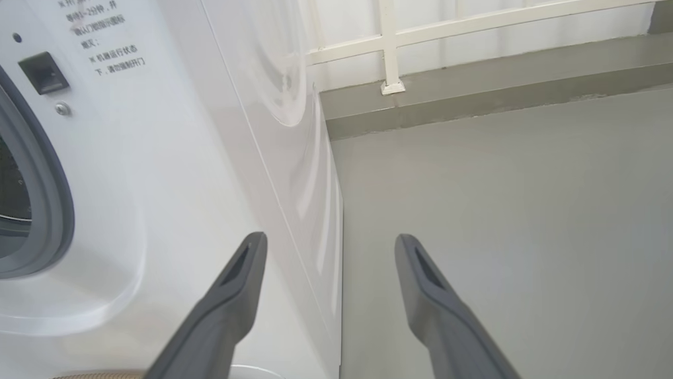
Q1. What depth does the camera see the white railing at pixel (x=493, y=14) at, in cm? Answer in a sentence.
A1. The camera depth at the white railing at pixel (x=493, y=14) is 83.5 cm.

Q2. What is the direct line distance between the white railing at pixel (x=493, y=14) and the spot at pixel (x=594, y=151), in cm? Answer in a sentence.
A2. distance from the white railing at pixel (x=493, y=14) to the spot at pixel (x=594, y=151) is roughly 41.1 cm

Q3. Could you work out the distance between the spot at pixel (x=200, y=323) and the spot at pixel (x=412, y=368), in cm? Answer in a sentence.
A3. The straight-line distance between the spot at pixel (x=200, y=323) and the spot at pixel (x=412, y=368) is 44.5 cm.

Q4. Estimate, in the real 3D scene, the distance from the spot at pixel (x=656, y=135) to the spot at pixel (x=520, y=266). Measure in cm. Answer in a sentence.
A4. Taking depth into account, the spot at pixel (x=656, y=135) and the spot at pixel (x=520, y=266) are 52.9 cm apart.

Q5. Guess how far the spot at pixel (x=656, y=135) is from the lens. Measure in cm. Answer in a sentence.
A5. The spot at pixel (x=656, y=135) is at a depth of 73.7 cm.

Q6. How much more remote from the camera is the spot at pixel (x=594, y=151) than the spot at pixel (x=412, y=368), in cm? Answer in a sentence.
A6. Subtracting the depth of the spot at pixel (x=412, y=368) from that of the spot at pixel (x=594, y=151) gives 29.6 cm.

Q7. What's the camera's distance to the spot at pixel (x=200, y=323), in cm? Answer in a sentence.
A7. The camera sees the spot at pixel (x=200, y=323) at a depth of 6.6 cm.

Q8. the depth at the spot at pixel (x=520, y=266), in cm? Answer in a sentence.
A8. The range from the camera to the spot at pixel (x=520, y=266) is 53.6 cm.

